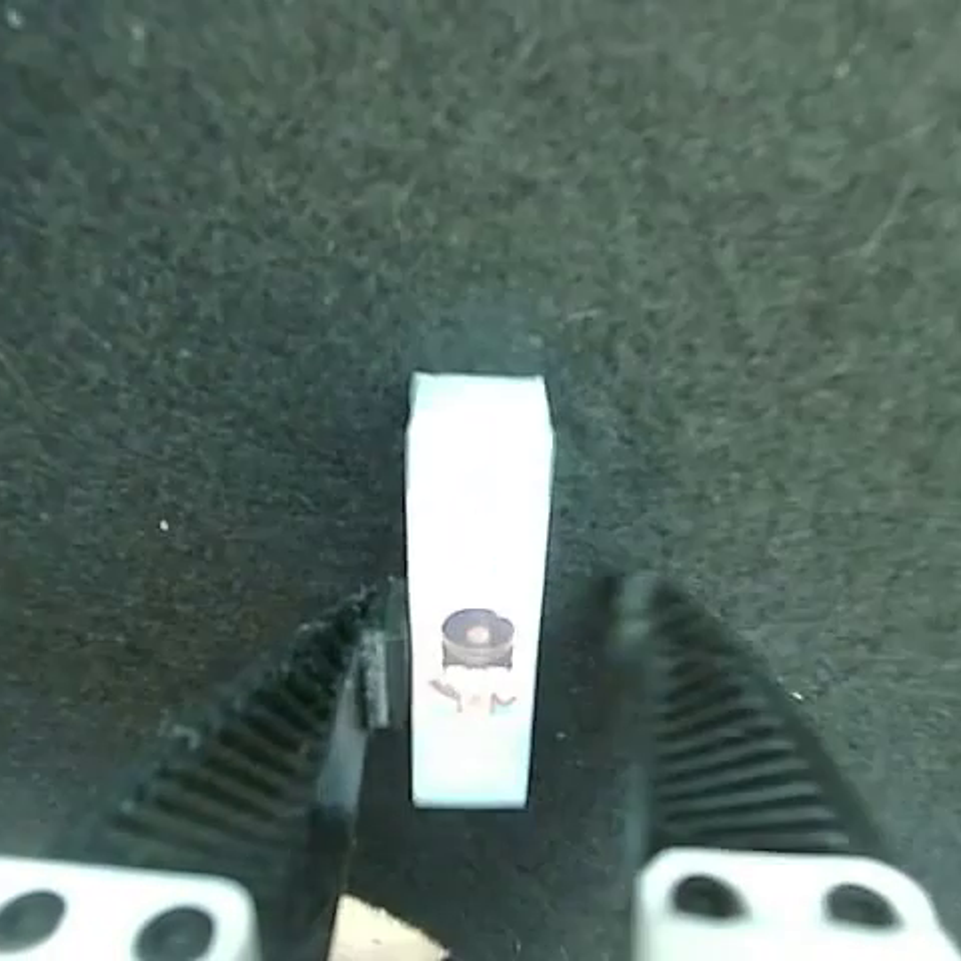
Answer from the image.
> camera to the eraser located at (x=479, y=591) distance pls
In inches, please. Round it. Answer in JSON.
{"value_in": 4}
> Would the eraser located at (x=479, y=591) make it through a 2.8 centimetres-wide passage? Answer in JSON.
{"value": true}
